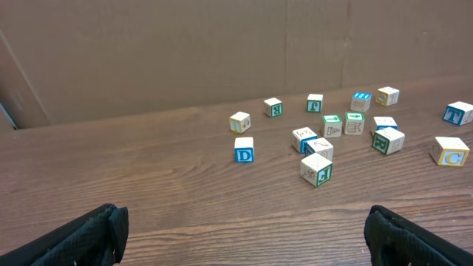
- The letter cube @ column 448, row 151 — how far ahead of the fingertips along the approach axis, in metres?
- 0.213 m
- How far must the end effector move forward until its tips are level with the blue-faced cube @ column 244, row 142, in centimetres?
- 27.0 cm
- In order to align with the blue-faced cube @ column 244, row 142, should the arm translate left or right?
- right
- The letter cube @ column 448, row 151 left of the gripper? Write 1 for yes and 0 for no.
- 0
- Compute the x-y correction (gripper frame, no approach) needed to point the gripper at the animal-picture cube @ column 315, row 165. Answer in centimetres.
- 10.7 cm right / 11.0 cm down
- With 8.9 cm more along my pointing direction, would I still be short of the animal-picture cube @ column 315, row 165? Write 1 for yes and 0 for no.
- 1
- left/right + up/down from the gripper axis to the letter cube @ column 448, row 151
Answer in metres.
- 0.292 m right / 0.094 m down
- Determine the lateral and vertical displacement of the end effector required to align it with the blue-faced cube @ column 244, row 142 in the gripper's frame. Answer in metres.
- 0.011 m right / 0.112 m down
